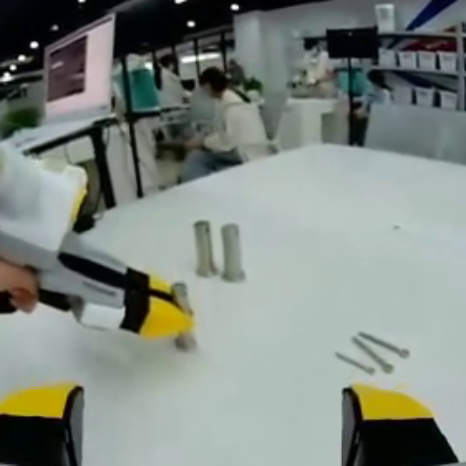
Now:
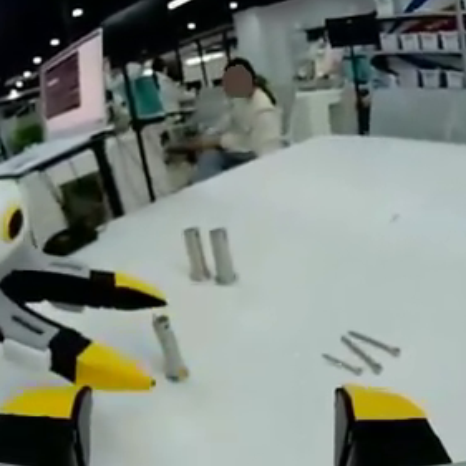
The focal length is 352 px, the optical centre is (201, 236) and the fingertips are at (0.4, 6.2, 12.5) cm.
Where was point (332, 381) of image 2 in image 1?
[342, 379]
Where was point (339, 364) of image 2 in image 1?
[351, 362]
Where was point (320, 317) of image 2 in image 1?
[327, 318]
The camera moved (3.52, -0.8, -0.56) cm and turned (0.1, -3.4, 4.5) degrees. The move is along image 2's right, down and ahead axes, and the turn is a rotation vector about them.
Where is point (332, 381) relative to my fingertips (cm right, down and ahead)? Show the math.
Same point in image 1: (342, 379)
Lens distortion: too large to triangulate
Estimated depth ~ 24.2 cm
Right of the camera ~ 10.1 cm
Down from the camera ~ 11.2 cm
From the fingertips = (right, down, depth) - fingertips = (10.1, 11.2, 24.2) - (0.4, 6.2, 12.5) = (9.7, 5.0, 11.7) cm
Between the fingers? no
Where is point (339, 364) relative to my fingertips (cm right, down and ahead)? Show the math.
Same point in image 1: (351, 362)
Lens distortion: too large to triangulate
Estimated depth ~ 25.6 cm
Right of the camera ~ 11.1 cm
Down from the camera ~ 10.3 cm
From the fingertips = (right, down, depth) - fingertips = (11.1, 10.3, 25.6) - (0.4, 6.2, 12.5) = (10.7, 4.1, 13.1) cm
Between the fingers? no
